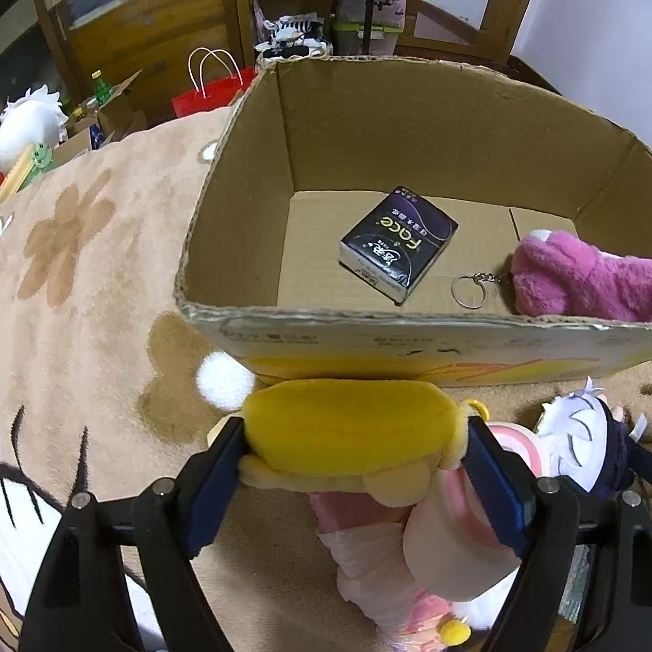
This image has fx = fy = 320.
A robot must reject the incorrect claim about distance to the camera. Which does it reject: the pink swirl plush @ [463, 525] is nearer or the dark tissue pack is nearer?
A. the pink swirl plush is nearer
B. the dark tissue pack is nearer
B
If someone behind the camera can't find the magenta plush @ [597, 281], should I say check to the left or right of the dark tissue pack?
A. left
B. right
B
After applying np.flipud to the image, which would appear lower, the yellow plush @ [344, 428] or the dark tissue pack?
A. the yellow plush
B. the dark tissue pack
B
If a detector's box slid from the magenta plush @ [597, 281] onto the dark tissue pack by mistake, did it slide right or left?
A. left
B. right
A
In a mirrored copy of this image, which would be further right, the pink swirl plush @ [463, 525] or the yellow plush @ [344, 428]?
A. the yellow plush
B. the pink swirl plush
A
